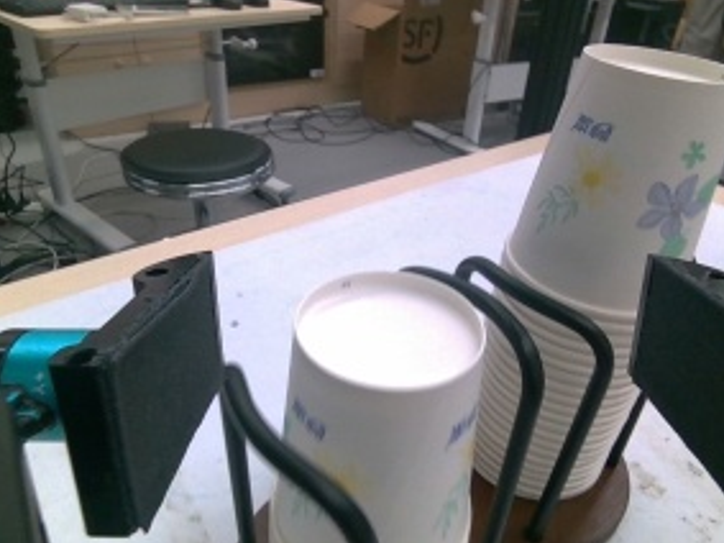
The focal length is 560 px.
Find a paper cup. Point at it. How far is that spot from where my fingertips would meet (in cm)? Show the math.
Where the fingertips would meet: at (423, 315), depth ~ 11.4 cm
Paper cup: at (622, 188), depth ~ 18.0 cm
Forward = object depth - fingertip depth = 18.0 - 11.4 = 6.6 cm
Right of the fingertips ~ 7.0 cm
Down from the fingertips ~ -3.7 cm
Total distance = sqrt(forward**2 + right**2 + down**2) = sqrt(6.6**2 + 7.0**2 + (-3.7)**2) = 10.3 cm
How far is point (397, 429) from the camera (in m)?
0.138
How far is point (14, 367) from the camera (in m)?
0.077
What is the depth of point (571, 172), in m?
0.190
